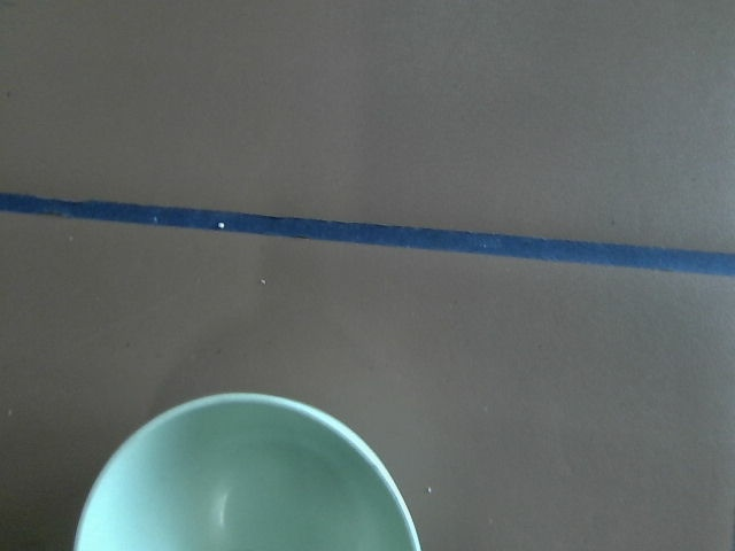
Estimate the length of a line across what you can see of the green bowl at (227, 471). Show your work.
True size ≈ 10.8 cm
Edge pixels: (101, 472), (387, 472)
Apparent size = 387 − 101 = 286 px
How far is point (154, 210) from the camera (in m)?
0.27
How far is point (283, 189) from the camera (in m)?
0.26
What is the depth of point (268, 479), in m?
0.24
